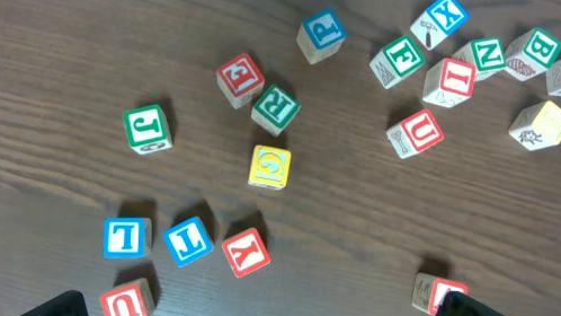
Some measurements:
Pushing the red-lettered block located at [246, 251] away from the cube located at [398, 60]: right or left, camera view?
left
Which way should a wrist camera swing, left or right, to re-center its view from the red-lettered block located at [246, 251] to the cube located at [398, 60]?
right
Suppose a haze effect is added that grows stronger toward the top of the picture; which of the red-lettered block located at [246, 251] or the cube located at [398, 60] looks hazier?
the cube
